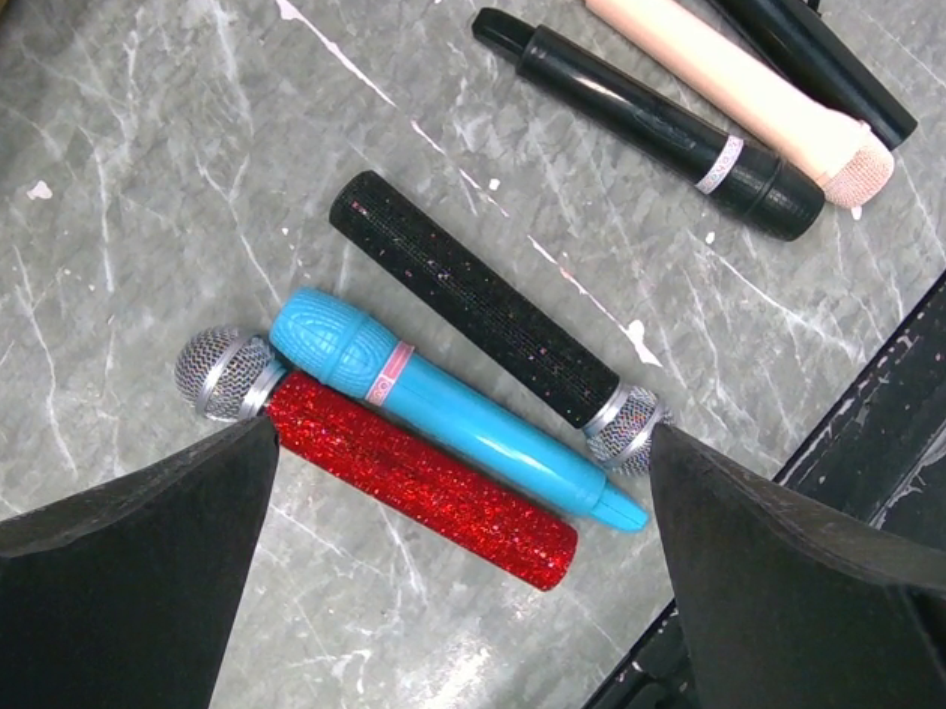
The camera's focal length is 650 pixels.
Prompt: How far does the arm still need to advance before the fingertips are even with the red glitter microphone at pixel (234, 382)? (in millimeters) No need to be exact.
Response: Approx. 117 mm.

Prompt: You're trying to reach the red glitter microphone at pixel (234, 382). Move left or right?
Response: Left.

Prompt: what's the forward distance to the peach microphone at pixel (819, 137) from the fingertips along the gripper's axis
(in millimeters) No need to be exact.
Response: Approx. 269 mm.

Prompt: Give the along-axis distance from the fingertip plane to the blue microphone at pixel (328, 337). (in millimeters) No need to be exact.
Response: Approx. 142 mm.

Prompt: Is the peach microphone at pixel (819, 137) rightward of where the gripper currently is? Reply YES or NO.
Response: YES.

Prompt: Relative to the gripper, how far over to the left or right is the blue microphone at pixel (328, 337)? (in millimeters) No need to be exact.
Response: 79 mm left.

Prompt: Relative to the TCP, is the black glitter microphone at pixel (614, 409) off to the right? Reply YES or NO.
Response: YES.

